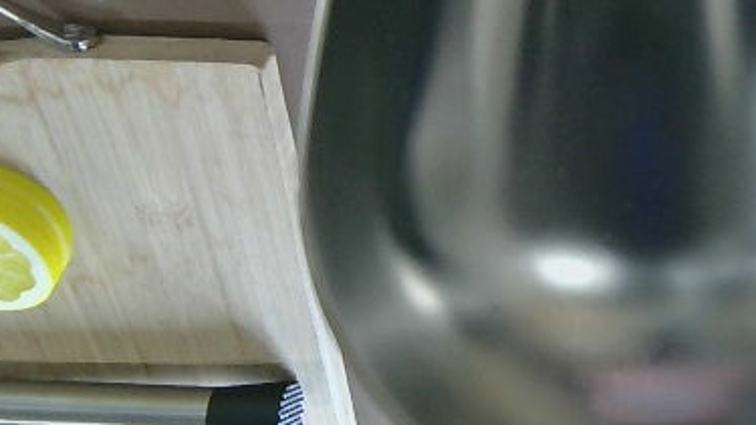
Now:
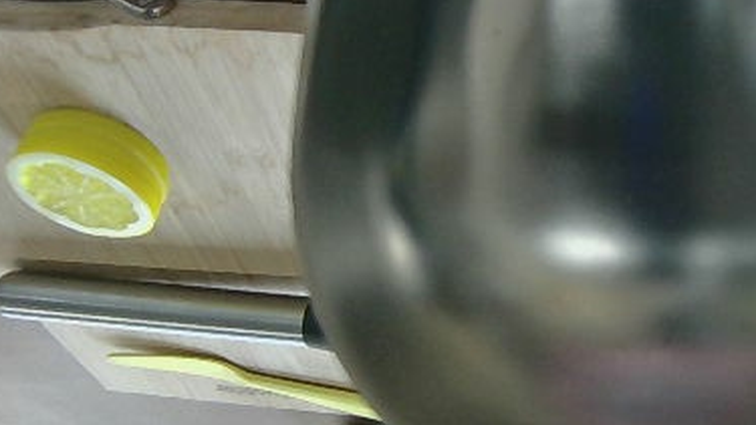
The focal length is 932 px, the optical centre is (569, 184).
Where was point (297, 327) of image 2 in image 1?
[200, 419]
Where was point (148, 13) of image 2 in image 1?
[73, 45]
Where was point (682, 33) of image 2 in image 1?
moved
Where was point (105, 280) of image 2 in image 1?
out of view
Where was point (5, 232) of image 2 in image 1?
out of view
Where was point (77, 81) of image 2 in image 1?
out of view
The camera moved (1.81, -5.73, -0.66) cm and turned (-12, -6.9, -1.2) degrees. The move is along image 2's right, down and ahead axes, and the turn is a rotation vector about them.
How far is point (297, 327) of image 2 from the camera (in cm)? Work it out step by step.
Same point in image 1: (200, 419)
Lens distortion: small
Without the rotation = (200, 419) rotated by (12, 6.9, 1.2) degrees = (331, 208)
Disparity in y = 208 - 327 = -119 px
Pixels from centre = 208 - 184 = 24 px
Depth = (focal length × move down - pixels from centre × move ahead) / disparity = (932 × (-5.73) - 24 × (-0.66)) / (-119) = (-5340.36 - (-15.84)) / (-119) = -5324.52 / (-119) = 44.7 cm
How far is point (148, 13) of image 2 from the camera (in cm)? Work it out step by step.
Same point in image 1: (73, 45)
Lens distortion: small
Without the rotation = (73, 45) rotated by (12, 6.9, 1.2) degrees = (192, -160)
Disparity in y = -160 - 13 = -173 px
Pixels from centre = -160 - 184 = -344 px
Depth = (focal length × move down - pixels from centre × move ahead) / disparity = (932 × (-5.73) - (-344) × (-0.66)) / (-173) = (-5340.36 - 227.04) / (-173) = -5567.4 / (-173) = 32.2 cm
